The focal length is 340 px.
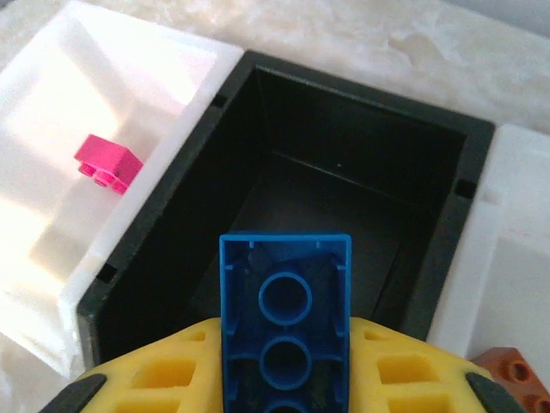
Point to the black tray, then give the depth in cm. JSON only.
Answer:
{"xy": [447, 155], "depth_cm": 15.1}

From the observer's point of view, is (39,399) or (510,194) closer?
(510,194)

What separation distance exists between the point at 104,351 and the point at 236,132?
0.378 feet

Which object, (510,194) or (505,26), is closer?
(510,194)

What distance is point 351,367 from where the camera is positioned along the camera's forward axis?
2.71 inches

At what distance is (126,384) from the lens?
0.060m

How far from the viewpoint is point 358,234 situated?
0.204 metres

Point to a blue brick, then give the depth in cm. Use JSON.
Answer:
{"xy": [285, 310], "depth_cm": 8.0}

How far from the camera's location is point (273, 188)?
0.724 feet

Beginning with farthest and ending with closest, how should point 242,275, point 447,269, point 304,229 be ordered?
point 304,229, point 447,269, point 242,275

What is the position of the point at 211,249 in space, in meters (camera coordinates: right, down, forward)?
(-0.037, 0.023, 0.200)

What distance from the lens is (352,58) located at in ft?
0.852

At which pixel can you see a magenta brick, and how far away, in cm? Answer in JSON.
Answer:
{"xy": [107, 163], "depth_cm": 20.8}

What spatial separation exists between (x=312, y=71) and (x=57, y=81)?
15.4 centimetres

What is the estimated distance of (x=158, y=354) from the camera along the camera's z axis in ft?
0.235

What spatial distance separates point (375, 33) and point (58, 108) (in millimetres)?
235

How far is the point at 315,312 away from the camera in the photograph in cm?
8.2

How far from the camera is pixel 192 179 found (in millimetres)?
151

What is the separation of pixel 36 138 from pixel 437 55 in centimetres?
28.1

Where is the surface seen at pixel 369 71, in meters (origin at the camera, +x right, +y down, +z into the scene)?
(0.071, -0.104, 0.253)
